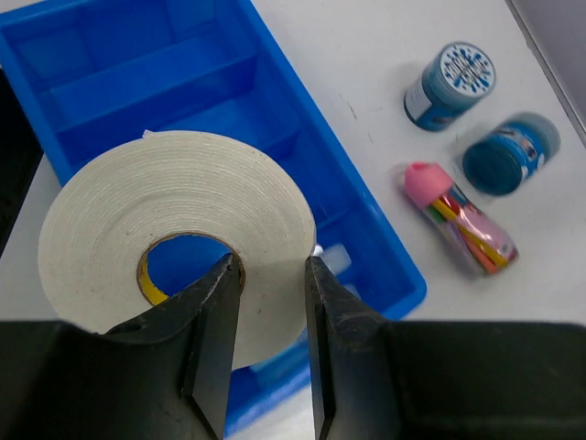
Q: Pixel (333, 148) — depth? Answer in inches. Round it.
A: 11 inches
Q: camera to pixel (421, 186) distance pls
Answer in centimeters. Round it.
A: 35 centimeters
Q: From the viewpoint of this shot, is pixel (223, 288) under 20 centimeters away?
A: Yes
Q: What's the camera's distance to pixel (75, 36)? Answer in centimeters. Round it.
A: 31 centimeters
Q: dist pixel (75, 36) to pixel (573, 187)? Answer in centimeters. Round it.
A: 55 centimeters
